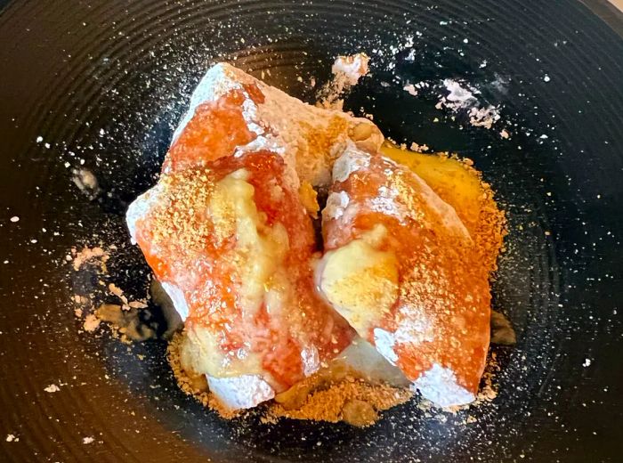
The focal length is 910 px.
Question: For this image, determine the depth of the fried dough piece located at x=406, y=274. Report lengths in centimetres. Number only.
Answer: 26.0

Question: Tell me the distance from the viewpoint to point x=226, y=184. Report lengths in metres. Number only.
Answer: 0.262

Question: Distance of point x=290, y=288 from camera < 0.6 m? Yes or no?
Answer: Yes.

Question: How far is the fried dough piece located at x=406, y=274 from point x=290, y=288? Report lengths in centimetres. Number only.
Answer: 3.3

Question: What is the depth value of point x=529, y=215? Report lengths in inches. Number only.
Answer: 12.0

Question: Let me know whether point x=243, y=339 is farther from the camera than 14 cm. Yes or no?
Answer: Yes.

